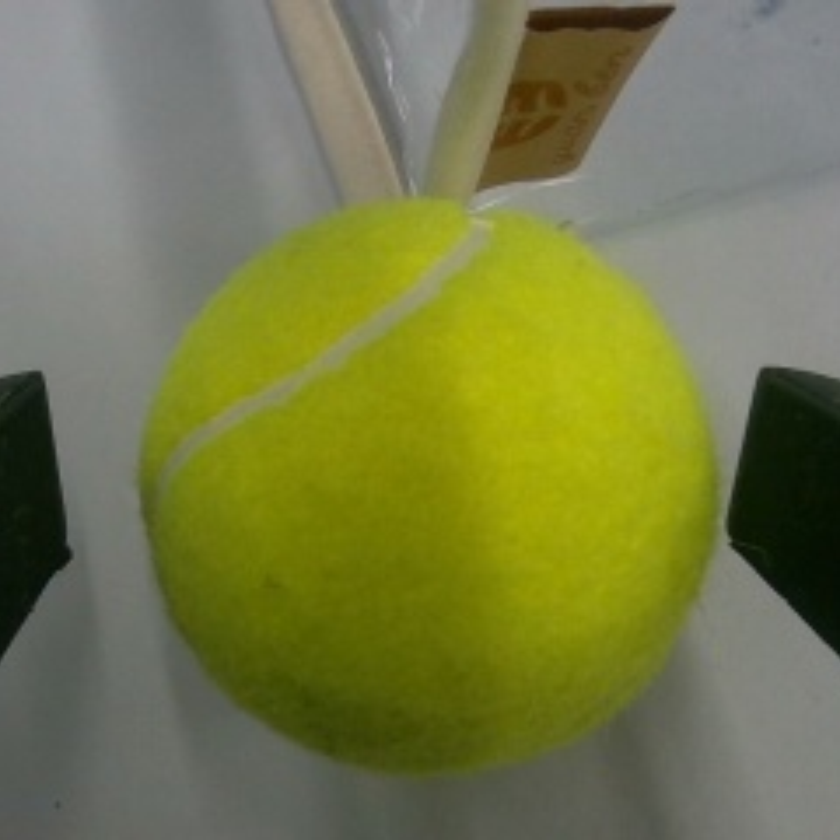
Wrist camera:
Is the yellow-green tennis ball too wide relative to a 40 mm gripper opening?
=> Yes
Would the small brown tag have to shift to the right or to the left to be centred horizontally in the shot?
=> Left
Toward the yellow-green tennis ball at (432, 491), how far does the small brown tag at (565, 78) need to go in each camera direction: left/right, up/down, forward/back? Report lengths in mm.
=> Left 18 mm, down 45 mm, back 22 mm
